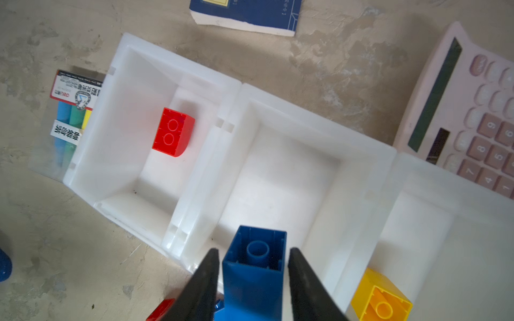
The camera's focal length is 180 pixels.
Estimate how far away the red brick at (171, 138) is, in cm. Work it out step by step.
True size ≈ 4.8 cm
Opposite edges: (167, 154), (180, 112)
Size in the image = sqrt((180 - 167)^2 + (154 - 112)^2) = 44 px
Depth = focal length * true size / size in the image = 180 * 4.8 / 44 = 19.6 cm
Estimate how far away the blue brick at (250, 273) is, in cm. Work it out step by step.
True size ≈ 3.0 cm
Opposite edges: (222, 272), (282, 276)
Size in the image = sqrt((282 - 222)^2 + (276 - 272)^2) = 60 px
Depth = focal length * true size / size in the image = 180 * 3.0 / 60 = 9.0 cm
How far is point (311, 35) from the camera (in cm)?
21.5
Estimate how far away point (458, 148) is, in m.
0.165
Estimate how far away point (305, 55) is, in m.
0.215
